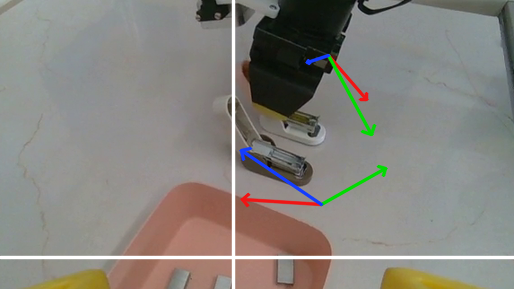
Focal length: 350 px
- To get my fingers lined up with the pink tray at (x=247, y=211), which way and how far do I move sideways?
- Close to 0.004 m to the right.
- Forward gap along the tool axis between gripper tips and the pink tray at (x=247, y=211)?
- Approximately 0.157 m.
